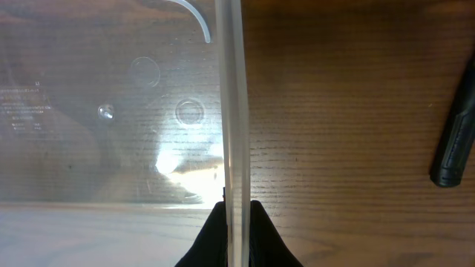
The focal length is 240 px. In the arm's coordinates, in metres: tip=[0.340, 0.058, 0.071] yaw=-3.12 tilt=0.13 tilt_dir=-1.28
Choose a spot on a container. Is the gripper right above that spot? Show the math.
Container: pixel (124, 93)
Where the gripper would land: (239, 146)
Gap right in the picture ≈ -0.080 m
Gap up in the picture ≈ 0.038 m
Picture right, in the arm's axes = (cos(yaw), sin(yaw)) = (cos(-3.12), sin(-3.12)) = (-1.000, -0.022)
Picture up, in the arm's axes = (-sin(yaw), cos(yaw)) = (0.022, -1.000)
Move = gap right * picture right + gap up * picture up = -0.080 * (-1.000, -0.022) + 0.038 * (0.022, -1.000) = (0.081, -0.036) m
New position = tip + move = (0.340, 0.058) + (0.081, -0.036) = (0.421, 0.022) m
Length of the move = sqrt(0.081^2 + (-0.036)^2) = 0.089 m
Lined up (within 0.02 m)? 0.089 >= 0.02, so no
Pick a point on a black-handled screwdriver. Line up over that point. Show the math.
Black-handled screwdriver: pixel (453, 152)
Where the gripper would land: (239, 146)
Gap right in the picture ≈ 0.141 m
Gap up in the picture ≈ 0.003 m
Picture right, in the arm's axes = (cos(yaw), sin(yaw)) = (cos(-3.12), sin(-3.12)) = (-1.000, -0.022)
Picture up, in the arm's axes = (-sin(yaw), cos(yaw)) = (0.022, -1.000)
Move = gap right * picture right + gap up * picture up = 0.141 * (-1.000, -0.022) + 0.003 * (0.022, -1.000) = (-0.141, -0.006) m
New position = tip + move = (0.340, 0.058) + (-0.141, -0.006) = (0.199, 0.052) m
Length of the move = sqrt((-0.141)^2 + (-0.006)^2) = 0.141 m
Lined up before moving (within 0.02 m)? 0.141 >= 0.02, so no
